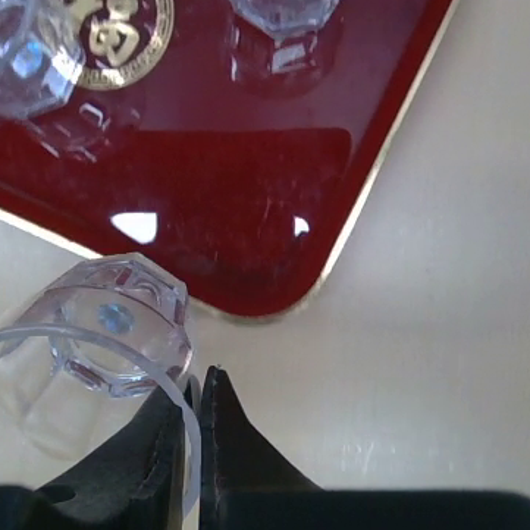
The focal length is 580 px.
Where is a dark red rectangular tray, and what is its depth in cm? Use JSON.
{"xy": [229, 166], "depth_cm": 22.3}
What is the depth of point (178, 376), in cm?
13.3
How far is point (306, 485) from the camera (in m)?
0.080
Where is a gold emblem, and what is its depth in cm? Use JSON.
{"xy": [121, 6], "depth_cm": 21.9}
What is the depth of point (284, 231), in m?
0.223
